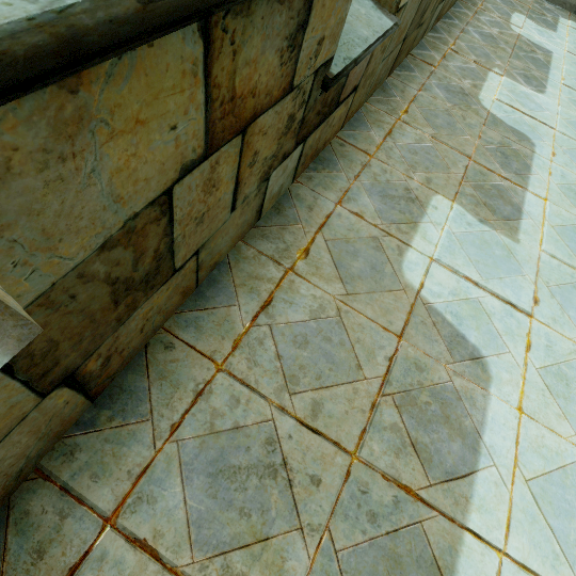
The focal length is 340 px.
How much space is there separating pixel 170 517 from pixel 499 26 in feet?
31.2

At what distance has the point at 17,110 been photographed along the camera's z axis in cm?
71

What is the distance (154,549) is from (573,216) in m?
4.97

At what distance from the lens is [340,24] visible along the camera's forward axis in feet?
6.66

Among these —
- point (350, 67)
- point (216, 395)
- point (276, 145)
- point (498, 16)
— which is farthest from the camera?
point (498, 16)

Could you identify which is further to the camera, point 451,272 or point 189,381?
point 451,272

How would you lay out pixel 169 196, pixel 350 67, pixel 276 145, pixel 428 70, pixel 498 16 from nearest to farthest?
1. pixel 169 196
2. pixel 276 145
3. pixel 350 67
4. pixel 428 70
5. pixel 498 16

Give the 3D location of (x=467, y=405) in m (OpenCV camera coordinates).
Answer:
(1.26, 0.82, 2.41)

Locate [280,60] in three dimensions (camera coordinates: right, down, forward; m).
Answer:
(-0.04, -1.09, 1.60)

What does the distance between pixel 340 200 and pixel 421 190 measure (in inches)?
38.5

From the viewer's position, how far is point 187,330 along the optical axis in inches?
87.5

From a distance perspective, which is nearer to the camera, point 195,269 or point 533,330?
point 195,269

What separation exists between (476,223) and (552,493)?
2.32 meters

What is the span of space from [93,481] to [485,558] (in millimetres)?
2191

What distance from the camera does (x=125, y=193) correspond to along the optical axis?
116cm

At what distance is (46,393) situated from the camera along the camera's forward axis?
1.42 metres

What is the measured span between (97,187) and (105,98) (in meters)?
0.26

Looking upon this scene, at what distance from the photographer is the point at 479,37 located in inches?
244

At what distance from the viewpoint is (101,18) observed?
0.68m

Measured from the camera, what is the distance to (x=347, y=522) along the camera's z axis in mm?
1913

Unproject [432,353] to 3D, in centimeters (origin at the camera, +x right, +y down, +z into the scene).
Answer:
(109, 49, 259)

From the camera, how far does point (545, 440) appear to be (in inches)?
95.4

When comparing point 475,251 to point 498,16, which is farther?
point 498,16
